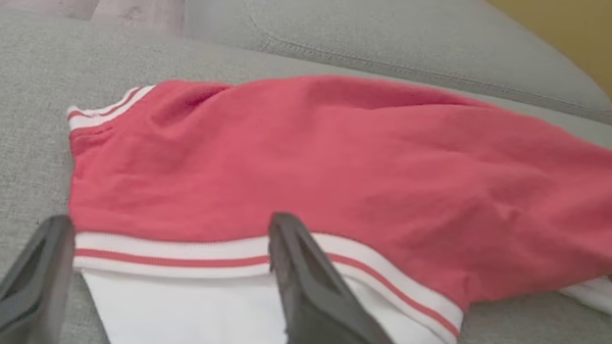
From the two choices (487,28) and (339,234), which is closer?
(339,234)

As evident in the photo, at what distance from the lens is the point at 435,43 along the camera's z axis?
0.71 meters

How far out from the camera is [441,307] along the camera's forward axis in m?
0.21

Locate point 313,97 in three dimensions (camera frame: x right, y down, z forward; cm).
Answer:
(0.3, -4.0, 28.2)

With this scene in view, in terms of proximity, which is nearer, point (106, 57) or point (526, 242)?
point (526, 242)

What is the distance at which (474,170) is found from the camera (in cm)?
26.4

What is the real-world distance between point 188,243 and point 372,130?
121 mm

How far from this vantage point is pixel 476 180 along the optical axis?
0.834 feet

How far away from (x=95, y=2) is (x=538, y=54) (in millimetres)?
1234

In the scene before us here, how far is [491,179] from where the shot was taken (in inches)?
10.59

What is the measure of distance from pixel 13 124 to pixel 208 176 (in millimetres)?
106

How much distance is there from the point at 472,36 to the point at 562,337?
0.60 metres

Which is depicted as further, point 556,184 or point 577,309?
point 556,184

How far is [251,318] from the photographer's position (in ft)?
0.59

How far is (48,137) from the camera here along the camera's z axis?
0.752 feet

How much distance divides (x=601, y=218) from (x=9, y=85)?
0.32m

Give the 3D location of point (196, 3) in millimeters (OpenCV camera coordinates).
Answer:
(-223, -350, 1016)

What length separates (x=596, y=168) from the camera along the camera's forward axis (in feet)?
1.03

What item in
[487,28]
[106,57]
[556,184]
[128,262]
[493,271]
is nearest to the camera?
[128,262]

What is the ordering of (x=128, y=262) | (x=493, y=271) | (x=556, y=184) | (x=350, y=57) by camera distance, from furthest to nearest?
(x=350, y=57)
(x=556, y=184)
(x=493, y=271)
(x=128, y=262)

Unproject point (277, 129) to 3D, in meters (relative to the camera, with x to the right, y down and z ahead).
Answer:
(-0.015, -0.022, 0.256)

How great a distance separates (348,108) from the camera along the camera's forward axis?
0.943 feet
